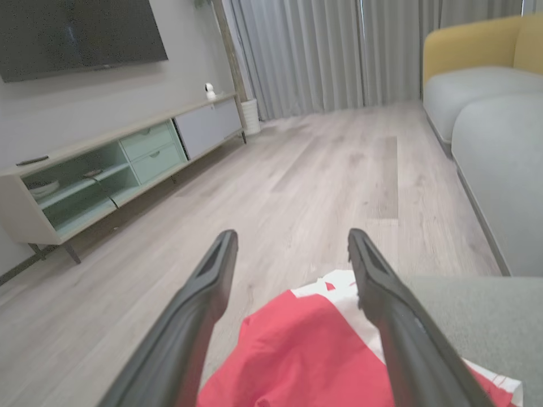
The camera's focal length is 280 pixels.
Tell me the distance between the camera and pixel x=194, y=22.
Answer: The estimated depth of pixel x=194, y=22 from the camera is 9.0 feet.
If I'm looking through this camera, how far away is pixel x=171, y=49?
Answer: From the viewpoint of this photo, pixel x=171, y=49 is 8.2 feet away.
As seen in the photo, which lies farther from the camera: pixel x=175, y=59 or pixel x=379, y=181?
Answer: Seen from the camera, of pixel x=175, y=59 and pixel x=379, y=181 the further one is pixel x=175, y=59.
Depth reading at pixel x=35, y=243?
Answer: The distance from the camera to pixel x=35, y=243 comes out to 5.1 feet.
